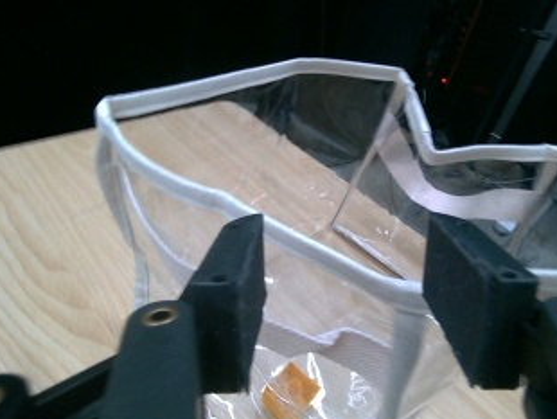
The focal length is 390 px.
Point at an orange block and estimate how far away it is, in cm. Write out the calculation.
Position in the image: (291, 391)
Edge pixels: (274, 378), (304, 409)
Apparent size = √((304 − 274)² + (409 − 378)²) = 43 px
True size ≈ 3.3 cm
Depth = focal length × true size ÷ apparent size = 390 × 3.3 ÷ 43 = 29.9 cm
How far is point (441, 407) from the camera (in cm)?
32.1
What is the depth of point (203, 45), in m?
1.453
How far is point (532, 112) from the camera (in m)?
1.834
